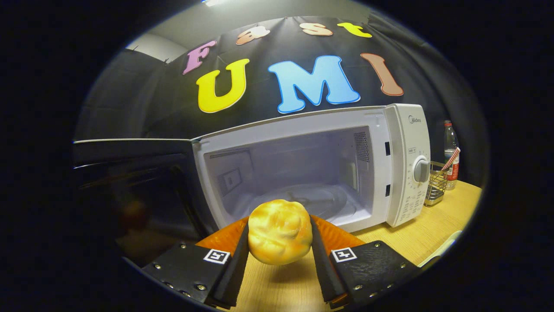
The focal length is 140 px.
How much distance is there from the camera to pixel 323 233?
100 millimetres

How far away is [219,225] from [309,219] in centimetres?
15.5

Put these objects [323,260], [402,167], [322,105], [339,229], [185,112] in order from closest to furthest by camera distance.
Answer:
[323,260] < [339,229] < [402,167] < [322,105] < [185,112]

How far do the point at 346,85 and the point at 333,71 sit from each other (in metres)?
0.090

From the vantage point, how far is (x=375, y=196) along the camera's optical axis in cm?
18.4

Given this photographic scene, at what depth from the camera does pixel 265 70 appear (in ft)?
1.606

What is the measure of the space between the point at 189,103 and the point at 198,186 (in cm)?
63.9

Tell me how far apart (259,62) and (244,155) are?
1.667 ft

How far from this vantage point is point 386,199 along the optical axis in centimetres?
18.0

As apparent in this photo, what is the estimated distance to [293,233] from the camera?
100mm

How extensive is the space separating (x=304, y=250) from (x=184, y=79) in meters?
1.006

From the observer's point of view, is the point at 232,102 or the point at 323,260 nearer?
the point at 323,260

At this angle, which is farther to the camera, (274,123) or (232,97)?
(232,97)

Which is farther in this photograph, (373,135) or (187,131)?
(187,131)

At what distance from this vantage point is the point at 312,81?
460 mm

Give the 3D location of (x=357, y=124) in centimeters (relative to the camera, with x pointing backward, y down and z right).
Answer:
(-16.3, -5.7, 10.3)

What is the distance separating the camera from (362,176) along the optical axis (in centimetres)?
22.4

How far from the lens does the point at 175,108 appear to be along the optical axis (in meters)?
0.571

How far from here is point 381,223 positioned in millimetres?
200

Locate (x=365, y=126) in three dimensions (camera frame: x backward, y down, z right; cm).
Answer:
(-17.6, -5.8, 12.6)

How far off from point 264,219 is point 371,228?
0.228m

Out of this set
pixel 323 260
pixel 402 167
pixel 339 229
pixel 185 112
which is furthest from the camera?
pixel 185 112

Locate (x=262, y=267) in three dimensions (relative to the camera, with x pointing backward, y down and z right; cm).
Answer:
(-16.3, 19.3, -2.8)
